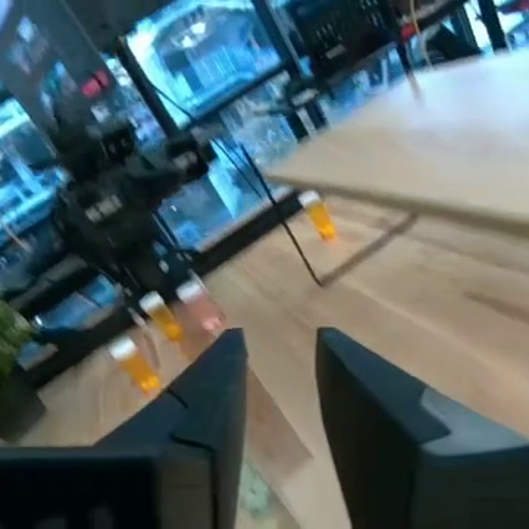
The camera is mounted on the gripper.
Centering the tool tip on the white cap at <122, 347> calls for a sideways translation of 142 millimetres left.
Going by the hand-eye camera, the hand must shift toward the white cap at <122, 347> down.
